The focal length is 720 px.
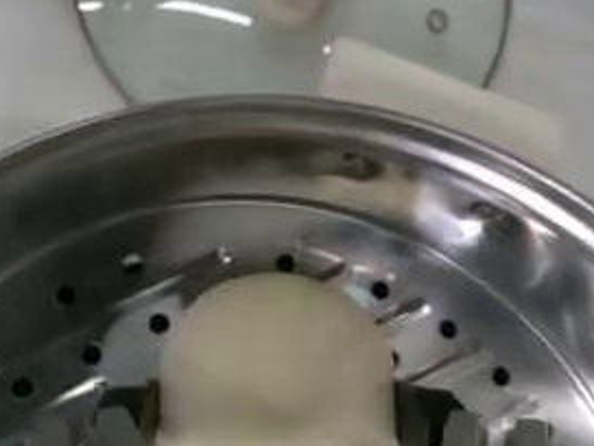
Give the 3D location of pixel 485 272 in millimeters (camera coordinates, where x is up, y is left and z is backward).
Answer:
(-18, -67, -263)

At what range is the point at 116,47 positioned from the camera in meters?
0.42

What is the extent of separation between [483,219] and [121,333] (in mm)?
134

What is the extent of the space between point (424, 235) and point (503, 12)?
10.24 inches

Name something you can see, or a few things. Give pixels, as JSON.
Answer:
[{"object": "bun", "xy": [274, 374]}]

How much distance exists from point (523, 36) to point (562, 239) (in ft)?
0.84

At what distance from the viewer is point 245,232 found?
0.846ft

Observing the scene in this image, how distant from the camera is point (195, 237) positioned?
256mm

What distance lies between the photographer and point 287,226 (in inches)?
10.21

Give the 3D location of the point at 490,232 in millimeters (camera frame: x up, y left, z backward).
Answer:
(-3, -67, -257)

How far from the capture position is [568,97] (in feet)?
1.52

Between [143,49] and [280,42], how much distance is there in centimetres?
8.3

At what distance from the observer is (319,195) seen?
25.8 centimetres

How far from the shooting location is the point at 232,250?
0.845 ft

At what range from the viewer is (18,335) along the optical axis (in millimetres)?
243

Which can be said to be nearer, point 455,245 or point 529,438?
point 529,438

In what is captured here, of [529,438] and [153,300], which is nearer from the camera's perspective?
[529,438]
